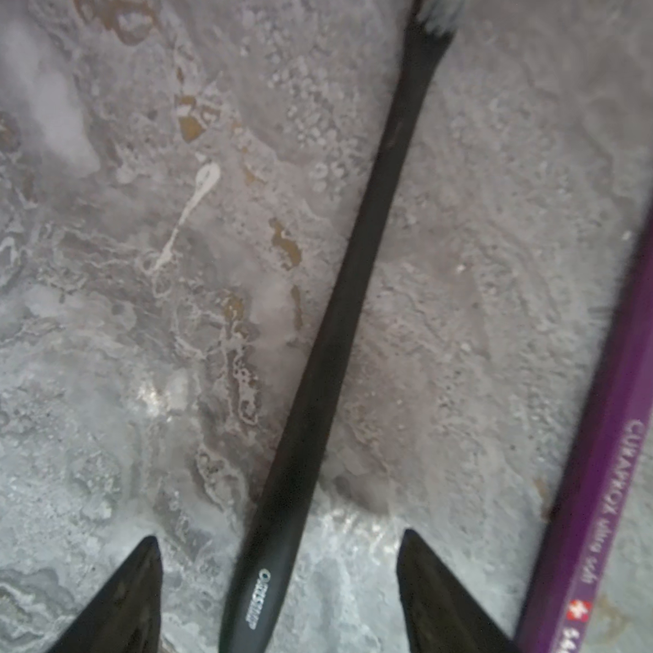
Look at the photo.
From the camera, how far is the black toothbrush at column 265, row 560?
Approximately 10.4 centimetres.
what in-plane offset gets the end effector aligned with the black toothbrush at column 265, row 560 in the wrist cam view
0.4 centimetres left / 1.1 centimetres down.
